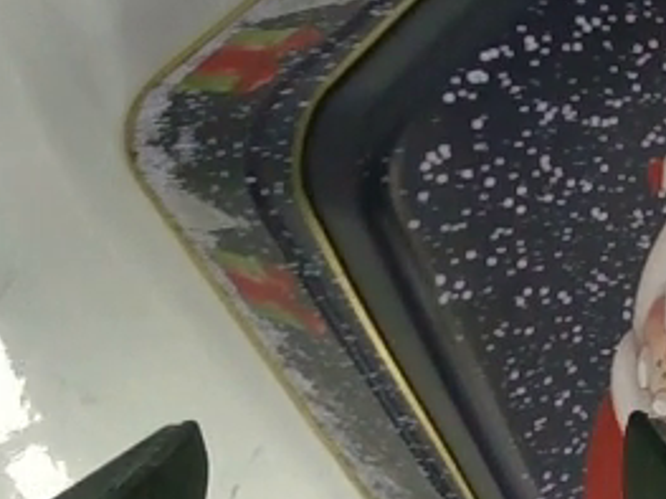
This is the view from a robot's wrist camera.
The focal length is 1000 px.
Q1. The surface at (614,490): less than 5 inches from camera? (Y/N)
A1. N

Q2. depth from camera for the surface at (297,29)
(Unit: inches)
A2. Looks like 7.0 inches.

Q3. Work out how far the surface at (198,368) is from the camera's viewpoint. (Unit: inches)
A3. Close to 8.4 inches.

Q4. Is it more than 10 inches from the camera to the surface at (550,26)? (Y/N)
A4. N

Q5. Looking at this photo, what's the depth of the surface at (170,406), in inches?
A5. I'd say 8.3 inches.

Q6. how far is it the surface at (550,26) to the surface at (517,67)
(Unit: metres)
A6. My estimate is 0.011 metres.

